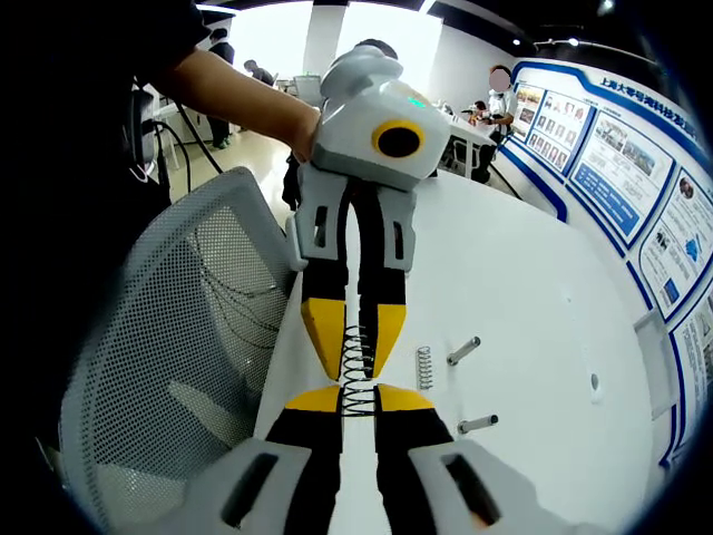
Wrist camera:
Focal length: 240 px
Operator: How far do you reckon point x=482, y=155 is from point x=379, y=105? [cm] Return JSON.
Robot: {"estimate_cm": 256.3}
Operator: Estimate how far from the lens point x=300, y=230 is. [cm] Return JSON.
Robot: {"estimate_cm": 12.7}
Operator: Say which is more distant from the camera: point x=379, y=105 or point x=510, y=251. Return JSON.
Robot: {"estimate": "point x=510, y=251"}
